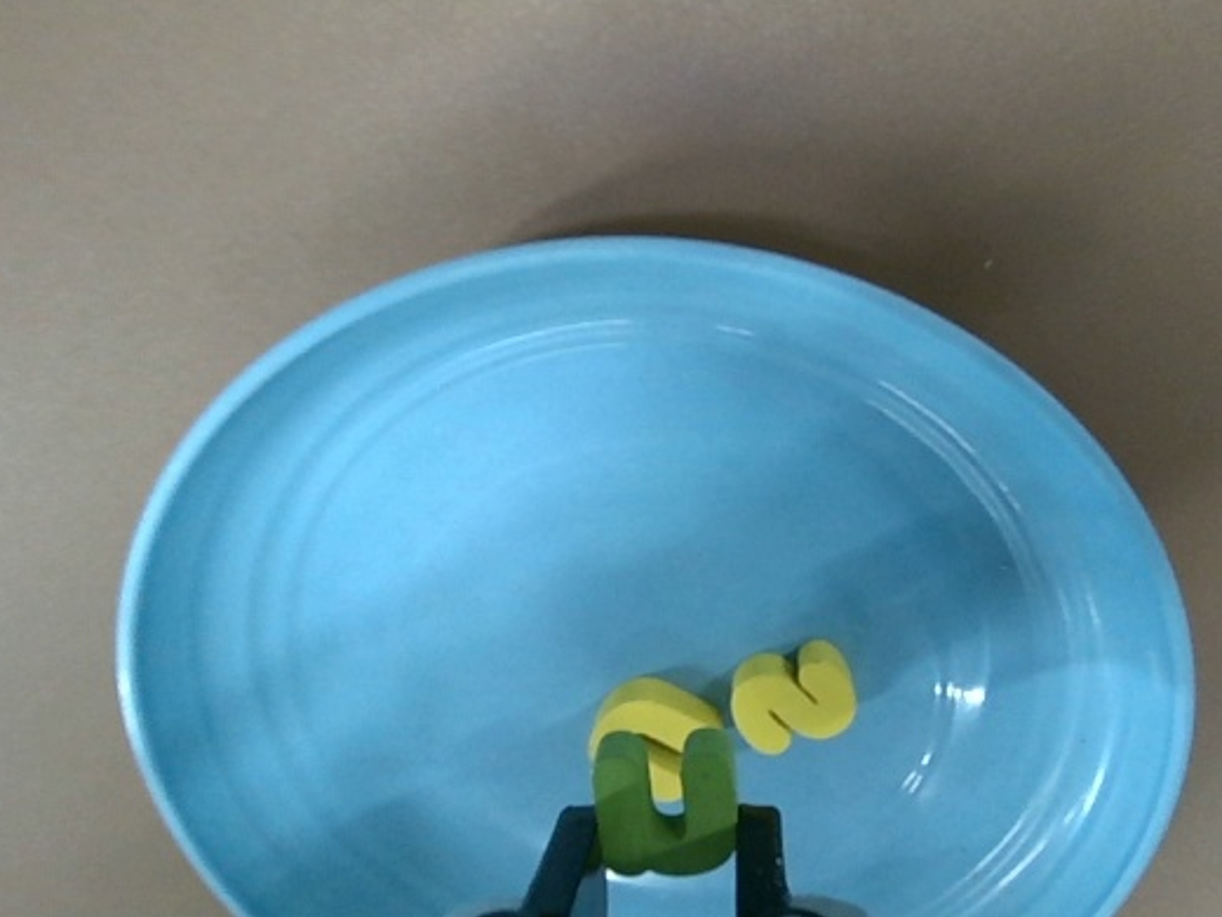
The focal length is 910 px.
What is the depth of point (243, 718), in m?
0.184
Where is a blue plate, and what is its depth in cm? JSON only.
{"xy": [438, 551], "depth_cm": 17.5}
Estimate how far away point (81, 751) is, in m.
0.204
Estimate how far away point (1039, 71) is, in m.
0.140
